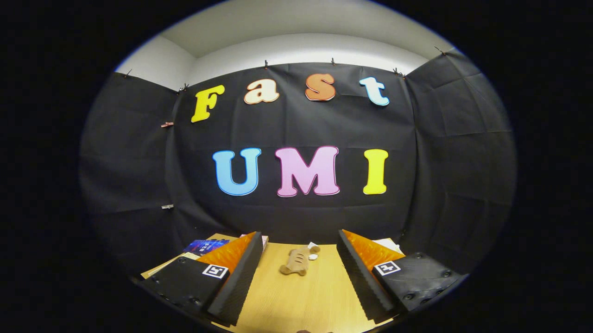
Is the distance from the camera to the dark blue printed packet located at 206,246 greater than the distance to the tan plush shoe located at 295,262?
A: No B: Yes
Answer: B
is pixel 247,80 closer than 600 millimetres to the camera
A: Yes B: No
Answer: B
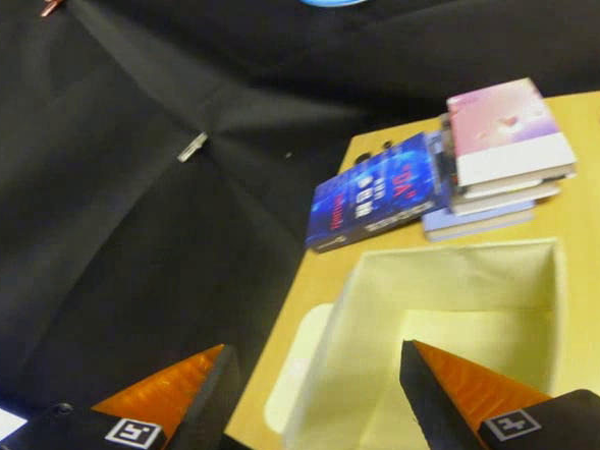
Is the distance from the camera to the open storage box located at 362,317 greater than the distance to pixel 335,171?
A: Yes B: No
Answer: B
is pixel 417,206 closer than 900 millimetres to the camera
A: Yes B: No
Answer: A
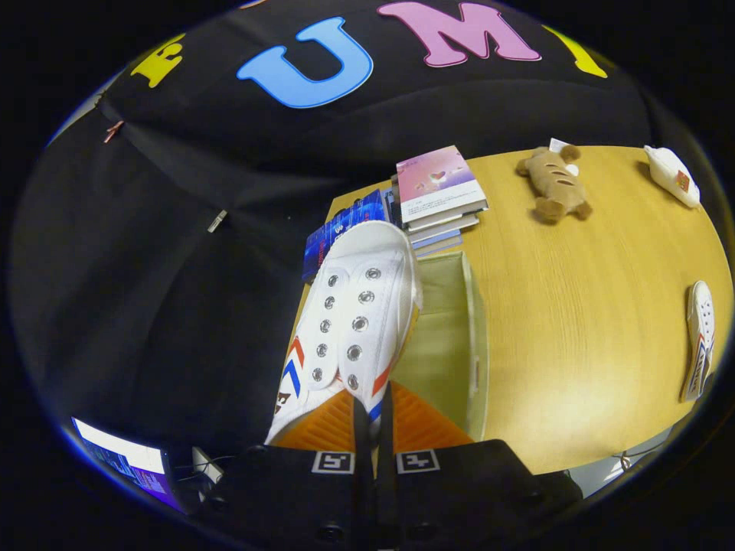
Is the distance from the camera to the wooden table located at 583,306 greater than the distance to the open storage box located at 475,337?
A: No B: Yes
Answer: B
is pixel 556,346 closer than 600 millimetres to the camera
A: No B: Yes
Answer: B
